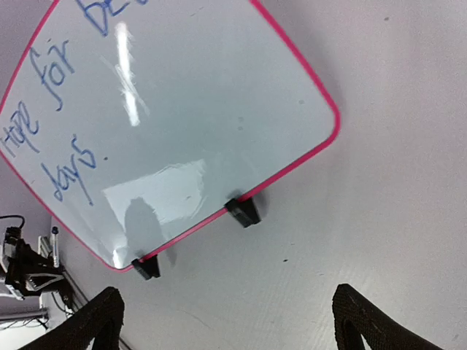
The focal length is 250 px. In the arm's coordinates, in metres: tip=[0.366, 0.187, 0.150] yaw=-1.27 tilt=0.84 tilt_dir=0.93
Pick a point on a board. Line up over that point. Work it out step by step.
Board: at (219, 95)
Where the gripper would land: (320, 253)
Gap right in the picture ≈ -0.054 m
Gap up in the picture ≈ 0.137 m
Picture right, in the arm's axes = (cos(yaw), sin(yaw)) = (cos(-1.27), sin(-1.27)) = (0.296, -0.955)
Picture up, in the arm's axes = (-sin(yaw), cos(yaw)) = (0.955, 0.296)
Move = gap right × picture right + gap up × picture up = -0.054 × (0.296, -0.955) + 0.137 × (0.955, 0.296) = (0.115, 0.092) m
New position = tip + move = (0.366, 0.187) + (0.115, 0.092) = (0.481, 0.279) m
Length of the move = √(0.115² + 0.092²) = 0.147 m
Lined up before moving (within 0.02 m)? 0.147 ≥ 0.02, so no
